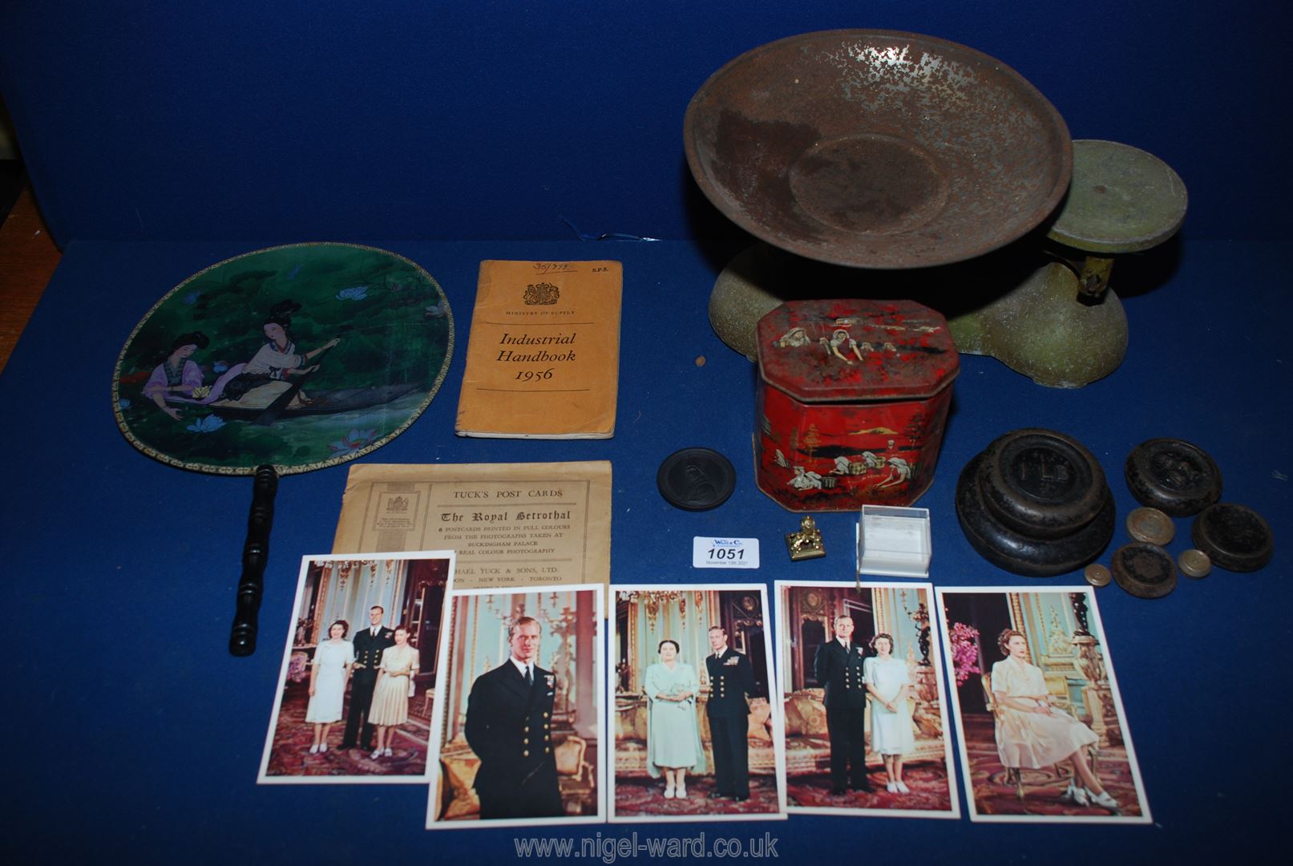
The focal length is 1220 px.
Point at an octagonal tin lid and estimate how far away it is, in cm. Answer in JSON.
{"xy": [856, 350], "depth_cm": 68.5}
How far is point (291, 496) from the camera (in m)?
0.77
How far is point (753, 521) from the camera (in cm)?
75.5
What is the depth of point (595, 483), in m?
0.77
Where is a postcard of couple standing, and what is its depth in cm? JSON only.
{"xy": [693, 705], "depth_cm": 68.8}
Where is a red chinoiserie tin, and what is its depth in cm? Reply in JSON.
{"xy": [851, 403], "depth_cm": 67.7}
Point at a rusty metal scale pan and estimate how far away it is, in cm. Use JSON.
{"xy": [877, 150], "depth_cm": 73.1}
